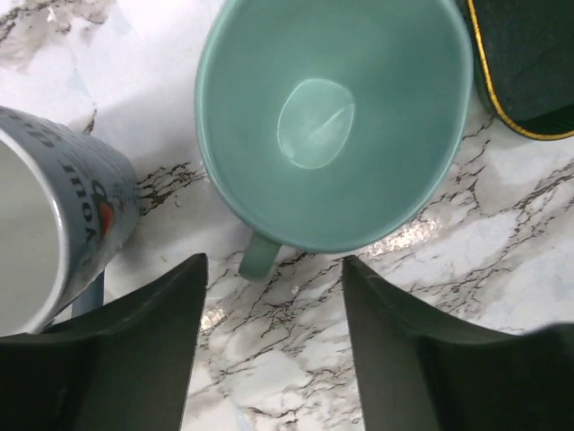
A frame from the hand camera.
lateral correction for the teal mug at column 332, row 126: right
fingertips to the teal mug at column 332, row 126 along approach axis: 61 mm
